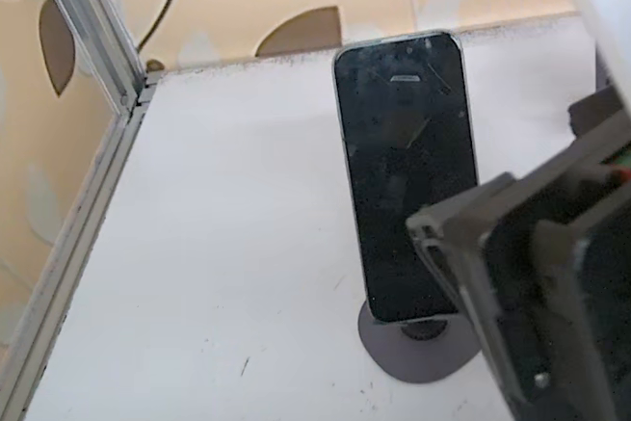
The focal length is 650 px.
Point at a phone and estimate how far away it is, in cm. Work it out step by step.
Pixel: (400, 84)
Edge pixels: (351, 186), (475, 169)
Size in pixels = √((475 - 351)² + (186 - 169)²) = 125 px
Actual size ≈ 6.8 cm
Distance = focal length × actual size / size in pixels = 650 × 6.8 / 125 = 35.4 cm
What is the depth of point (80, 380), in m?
0.43
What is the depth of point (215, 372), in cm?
42.3
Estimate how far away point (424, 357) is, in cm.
40.5
